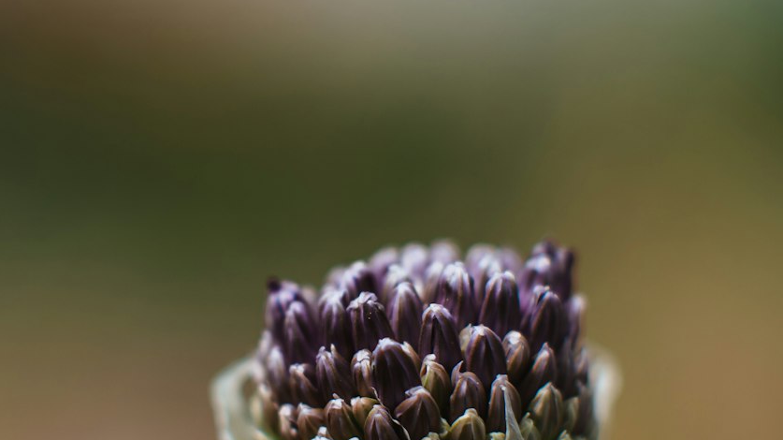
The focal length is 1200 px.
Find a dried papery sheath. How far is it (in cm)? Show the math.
Pixel: (427, 422)
Endpoints: (222, 439), (609, 405)
Span in the image = sqrt((609 - 222)^2 + (439 - 405)^2) = 388 px
Real span: about 4.0 cm
Depth = focal length * real span / span in the image = 1200 * 4.0 / 388 = 12.4 cm
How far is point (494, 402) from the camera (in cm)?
11.9
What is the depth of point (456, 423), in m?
0.119
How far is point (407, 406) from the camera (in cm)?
11.9
